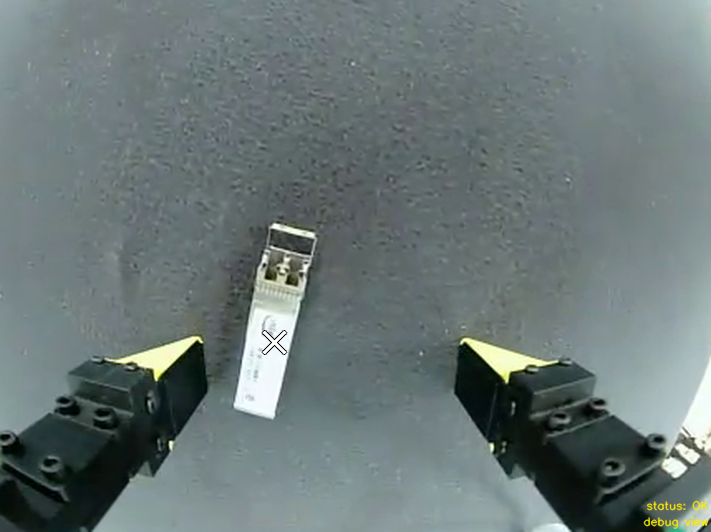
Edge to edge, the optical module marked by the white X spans 1.4 cm.
